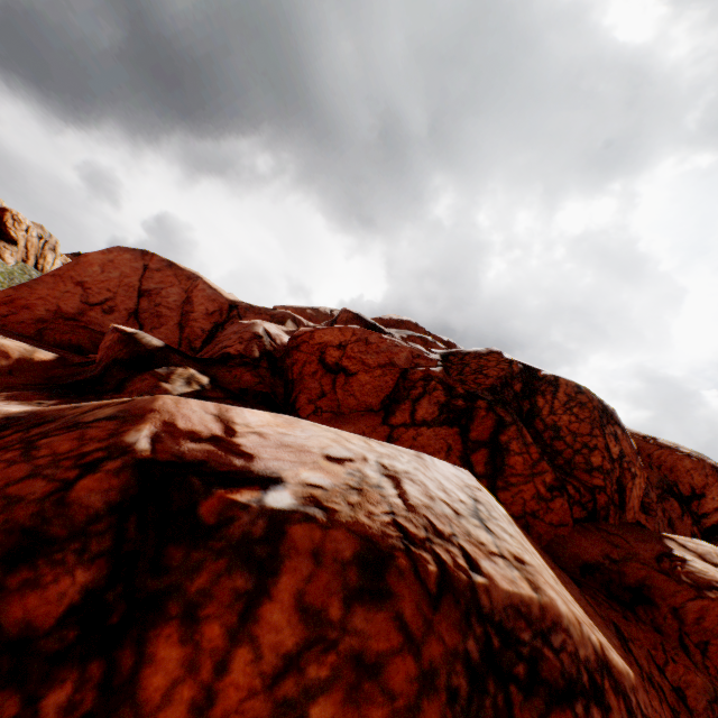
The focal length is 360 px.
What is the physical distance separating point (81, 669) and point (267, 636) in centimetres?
161

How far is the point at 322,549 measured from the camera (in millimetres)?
3686

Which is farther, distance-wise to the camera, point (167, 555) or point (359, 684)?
point (167, 555)

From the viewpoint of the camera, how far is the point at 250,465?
15.4 ft

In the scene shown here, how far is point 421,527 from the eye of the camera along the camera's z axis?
4.52 metres

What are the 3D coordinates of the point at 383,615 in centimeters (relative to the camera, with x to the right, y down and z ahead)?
(23, 244, 342)

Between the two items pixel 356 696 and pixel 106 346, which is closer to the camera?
pixel 356 696

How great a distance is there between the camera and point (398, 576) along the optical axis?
3.60 m

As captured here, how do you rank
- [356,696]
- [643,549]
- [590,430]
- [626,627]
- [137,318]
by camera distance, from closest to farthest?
1. [356,696]
2. [626,627]
3. [643,549]
4. [590,430]
5. [137,318]

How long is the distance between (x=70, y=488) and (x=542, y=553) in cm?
835

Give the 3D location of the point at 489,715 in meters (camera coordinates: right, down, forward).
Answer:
(1.23, 3.34, 3.37)

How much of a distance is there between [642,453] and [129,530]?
2898 centimetres

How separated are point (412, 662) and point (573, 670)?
266 centimetres

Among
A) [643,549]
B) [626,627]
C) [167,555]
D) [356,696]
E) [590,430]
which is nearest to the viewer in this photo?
[356,696]

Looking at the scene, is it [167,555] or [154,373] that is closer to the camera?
[167,555]

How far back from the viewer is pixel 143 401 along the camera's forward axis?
5.43 meters

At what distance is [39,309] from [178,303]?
8.24m

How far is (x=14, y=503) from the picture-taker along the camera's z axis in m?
3.50

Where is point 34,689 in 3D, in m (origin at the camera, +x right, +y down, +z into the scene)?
(-2.67, 2.72, 2.95)

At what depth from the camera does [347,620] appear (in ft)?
11.1

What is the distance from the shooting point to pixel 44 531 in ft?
11.1

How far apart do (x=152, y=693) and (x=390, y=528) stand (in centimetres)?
259

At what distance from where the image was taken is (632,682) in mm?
5547
